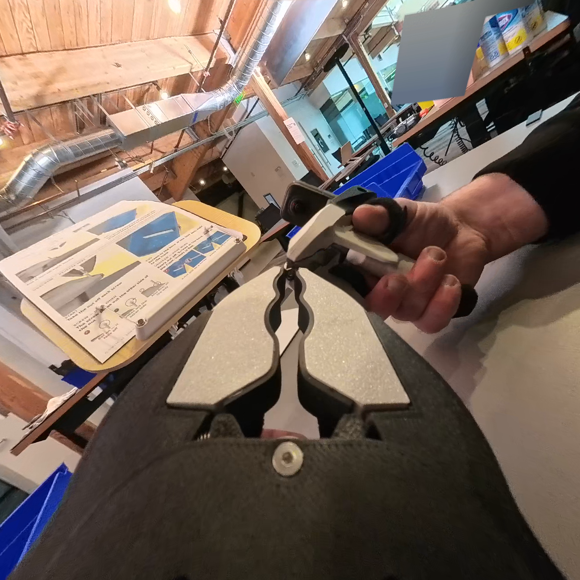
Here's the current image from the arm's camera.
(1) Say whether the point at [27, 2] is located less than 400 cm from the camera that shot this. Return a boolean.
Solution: true
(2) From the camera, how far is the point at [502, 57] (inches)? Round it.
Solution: Depth: 48 in.
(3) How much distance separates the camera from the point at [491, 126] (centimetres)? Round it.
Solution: Somewhere near 175 cm.
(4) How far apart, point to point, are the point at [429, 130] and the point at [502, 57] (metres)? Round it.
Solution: The distance is about 0.39 m.
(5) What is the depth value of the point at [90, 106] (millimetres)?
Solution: 3092 mm or so.
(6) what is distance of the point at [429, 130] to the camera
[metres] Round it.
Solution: The point at [429, 130] sits about 1.49 m away.
